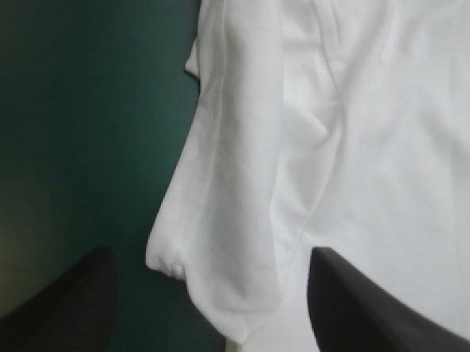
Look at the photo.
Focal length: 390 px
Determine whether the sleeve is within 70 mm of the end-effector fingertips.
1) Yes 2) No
2
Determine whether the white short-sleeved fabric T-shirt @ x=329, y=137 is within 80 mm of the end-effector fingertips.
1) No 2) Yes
1
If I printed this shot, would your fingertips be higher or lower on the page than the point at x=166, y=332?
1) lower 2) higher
2
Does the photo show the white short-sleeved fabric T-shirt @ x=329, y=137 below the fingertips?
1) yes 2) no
2
